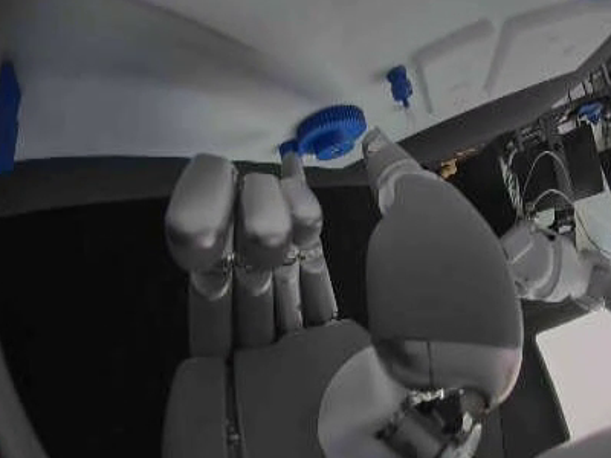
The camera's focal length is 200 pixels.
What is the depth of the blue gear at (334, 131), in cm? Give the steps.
True span ~ 5.5 cm
Opposite edges: (298, 144), (365, 121)
Span in pixels = sqrt((365 - 298)**2 + (144 - 121)**2) = 71 px
Distance = focal length * true span / span in pixels = 200 * 5.5 / 71 = 15.5 cm
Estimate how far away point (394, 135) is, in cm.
25.7
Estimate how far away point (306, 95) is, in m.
0.12
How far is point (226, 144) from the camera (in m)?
0.14
